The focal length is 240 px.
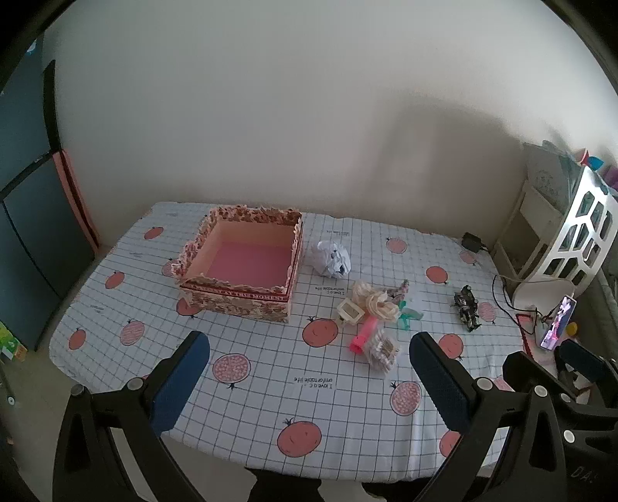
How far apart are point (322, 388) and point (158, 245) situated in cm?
61.7

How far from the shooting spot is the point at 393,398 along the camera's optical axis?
0.359m

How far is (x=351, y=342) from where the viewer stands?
0.415m

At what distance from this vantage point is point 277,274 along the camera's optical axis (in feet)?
1.841

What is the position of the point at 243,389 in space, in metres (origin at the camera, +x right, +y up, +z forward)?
(-0.114, -0.223, 0.370)

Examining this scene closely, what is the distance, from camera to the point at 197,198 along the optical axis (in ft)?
2.858

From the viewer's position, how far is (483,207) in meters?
0.661

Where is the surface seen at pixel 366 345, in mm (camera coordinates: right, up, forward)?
(106, -146, 401)

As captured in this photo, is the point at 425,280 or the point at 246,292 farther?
the point at 425,280

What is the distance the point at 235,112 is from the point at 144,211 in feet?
2.387

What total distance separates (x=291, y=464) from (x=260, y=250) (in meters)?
0.503

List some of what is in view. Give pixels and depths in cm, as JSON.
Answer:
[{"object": "table", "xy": [270, 386], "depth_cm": 37.7}, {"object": "open patterned box", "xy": [242, 263], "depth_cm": 58.4}, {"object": "cream bow hair clip", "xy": [374, 304], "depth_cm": 44.2}, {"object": "pink tube", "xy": [363, 337], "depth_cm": 42.3}, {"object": "dark metal toy", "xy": [466, 302], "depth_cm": 49.1}, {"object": "crumpled paper ball", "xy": [331, 259], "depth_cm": 53.2}]

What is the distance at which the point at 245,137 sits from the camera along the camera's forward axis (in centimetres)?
67.4

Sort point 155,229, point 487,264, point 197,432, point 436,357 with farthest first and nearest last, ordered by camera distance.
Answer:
point 155,229 → point 487,264 → point 197,432 → point 436,357

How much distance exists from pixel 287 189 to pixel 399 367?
645mm

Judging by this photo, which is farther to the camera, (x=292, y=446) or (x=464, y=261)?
(x=464, y=261)

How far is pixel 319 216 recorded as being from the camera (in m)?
0.752

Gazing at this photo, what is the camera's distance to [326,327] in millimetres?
469
